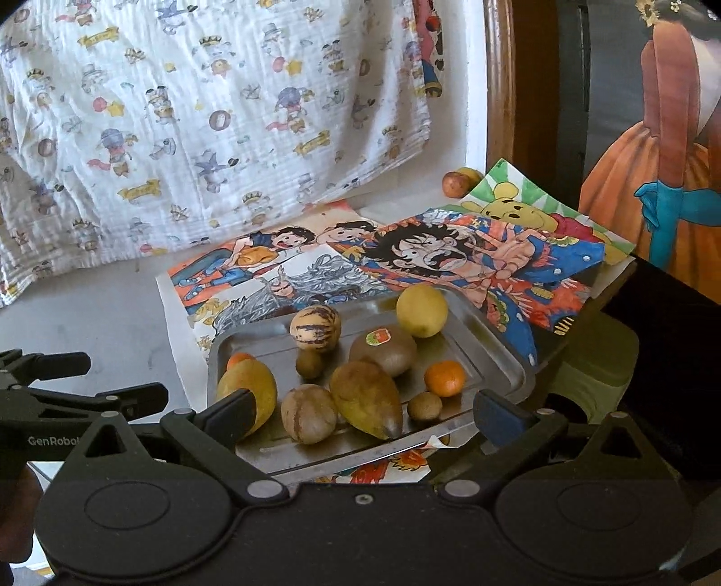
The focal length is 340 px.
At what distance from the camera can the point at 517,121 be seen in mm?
633

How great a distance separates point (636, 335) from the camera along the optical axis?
2.209ft

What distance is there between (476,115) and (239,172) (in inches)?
23.09

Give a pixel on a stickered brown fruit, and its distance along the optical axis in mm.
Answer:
(383, 352), 298 mm

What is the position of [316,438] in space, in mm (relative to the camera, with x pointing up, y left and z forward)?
(-105, 39, 261)

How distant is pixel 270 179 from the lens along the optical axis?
54.4cm

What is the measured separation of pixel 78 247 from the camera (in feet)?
1.372

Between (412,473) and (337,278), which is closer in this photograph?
(412,473)

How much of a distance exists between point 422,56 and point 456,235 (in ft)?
1.394

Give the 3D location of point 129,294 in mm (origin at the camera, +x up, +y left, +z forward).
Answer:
(31, 441, 522)

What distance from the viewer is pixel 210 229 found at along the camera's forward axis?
53.4 cm

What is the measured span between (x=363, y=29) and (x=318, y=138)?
24.5cm

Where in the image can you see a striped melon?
(314, 332)

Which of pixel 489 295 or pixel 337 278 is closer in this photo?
pixel 489 295

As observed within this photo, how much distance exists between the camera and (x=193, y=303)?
458 millimetres

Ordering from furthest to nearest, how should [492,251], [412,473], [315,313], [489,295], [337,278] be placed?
[492,251]
[337,278]
[489,295]
[315,313]
[412,473]

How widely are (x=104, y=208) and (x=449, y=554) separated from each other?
2.016ft

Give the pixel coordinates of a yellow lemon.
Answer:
[422, 310]

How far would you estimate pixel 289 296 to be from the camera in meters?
0.453

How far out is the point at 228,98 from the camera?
0.427m

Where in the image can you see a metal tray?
[496, 352]
